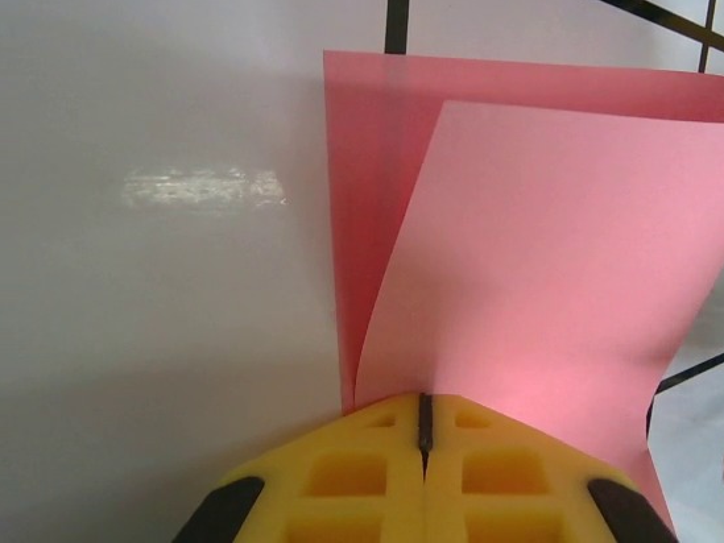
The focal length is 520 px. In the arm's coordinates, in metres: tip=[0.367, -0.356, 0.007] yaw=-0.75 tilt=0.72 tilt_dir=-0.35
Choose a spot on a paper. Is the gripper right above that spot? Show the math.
Paper: pixel (538, 219)
Going straight down, the gripper lands at: (417, 414)
Offset right in the picture: about 0.018 m
Offset up in the picture: about 0.035 m
Picture right, in the arm's axes = (cos(yaw), sin(yaw)) = (cos(-0.75), sin(-0.75)) = (0.732, -0.682)
Picture up, in the arm's axes = (-sin(yaw), cos(yaw)) = (0.682, 0.732)
Move = offset right * picture right + offset up * picture up = 0.018 * (0.732, -0.682) + 0.035 * (0.682, 0.732) = (0.037, 0.013) m
New position = tip + move = (0.367, -0.356) + (0.037, 0.013) = (0.404, -0.343) m
Length of the move = sqrt(0.037^2 + 0.013^2) = 0.039 m
Lined up (within 0.02 m)? 0.039 >= 0.02, so no
